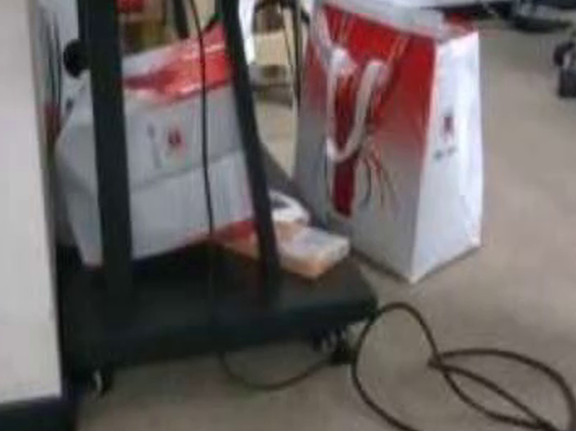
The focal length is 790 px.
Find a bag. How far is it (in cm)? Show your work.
Location: (389, 158)
Edges: (298, 134), (480, 134)
Size in the image = 480 - 298 = 182 px
Actual size ≈ 30.2 cm
Distance = focal length × actual size / size in the image = 790 × 30.2 / 182 = 131.1 cm
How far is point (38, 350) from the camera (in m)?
0.906
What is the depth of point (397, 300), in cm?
119.3
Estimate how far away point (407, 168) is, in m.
1.209
